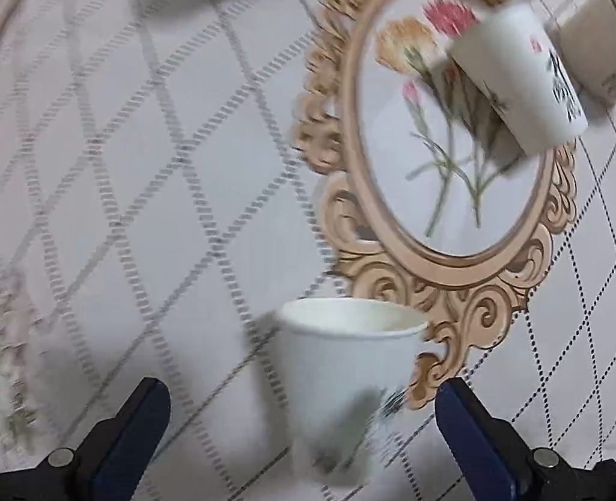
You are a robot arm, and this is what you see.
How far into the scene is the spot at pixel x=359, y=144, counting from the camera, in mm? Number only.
218
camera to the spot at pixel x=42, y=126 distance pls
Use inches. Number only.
8.3
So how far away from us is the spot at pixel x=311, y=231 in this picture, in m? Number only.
0.214
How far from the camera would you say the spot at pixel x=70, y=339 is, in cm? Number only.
20.3
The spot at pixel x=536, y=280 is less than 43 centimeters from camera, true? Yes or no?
yes
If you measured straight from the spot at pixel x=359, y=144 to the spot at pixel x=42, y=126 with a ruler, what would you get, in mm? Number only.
228
